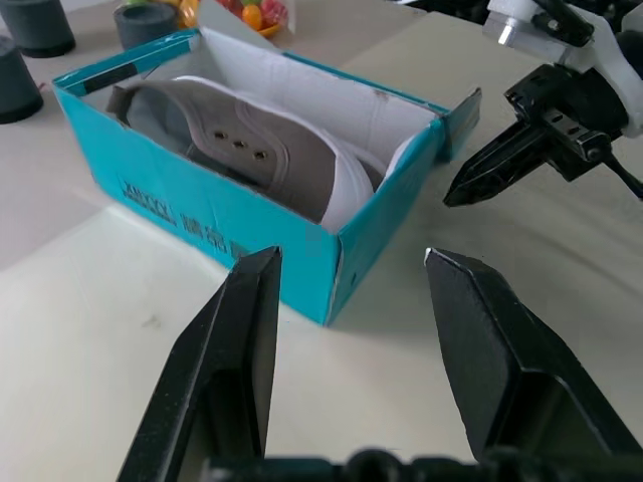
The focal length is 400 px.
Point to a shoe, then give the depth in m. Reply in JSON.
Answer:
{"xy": [251, 142], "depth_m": 0.245}

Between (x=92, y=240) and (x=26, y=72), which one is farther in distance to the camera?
(x=26, y=72)

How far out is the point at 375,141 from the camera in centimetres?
31.4

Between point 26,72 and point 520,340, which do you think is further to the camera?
point 26,72

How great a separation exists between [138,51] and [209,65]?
70 mm

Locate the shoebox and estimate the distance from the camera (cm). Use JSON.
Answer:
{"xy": [201, 215], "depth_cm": 25.0}

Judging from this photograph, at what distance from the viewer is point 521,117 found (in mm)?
252

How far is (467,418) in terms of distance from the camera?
0.07 metres

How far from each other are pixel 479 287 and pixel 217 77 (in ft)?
1.16

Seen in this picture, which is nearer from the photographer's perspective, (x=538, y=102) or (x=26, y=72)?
(x=538, y=102)

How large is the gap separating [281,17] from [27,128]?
34.3cm

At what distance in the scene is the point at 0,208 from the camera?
304 mm

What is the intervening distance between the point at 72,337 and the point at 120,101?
15.0 centimetres

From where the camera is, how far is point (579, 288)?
287 mm

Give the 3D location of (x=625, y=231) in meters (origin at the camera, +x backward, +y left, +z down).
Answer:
(-0.330, -0.256, -0.009)

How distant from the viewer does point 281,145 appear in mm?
246

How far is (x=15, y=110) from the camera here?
378 mm

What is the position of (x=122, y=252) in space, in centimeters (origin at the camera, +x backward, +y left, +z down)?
(-28.2, 14.3, 0.7)

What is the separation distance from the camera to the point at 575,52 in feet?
0.71
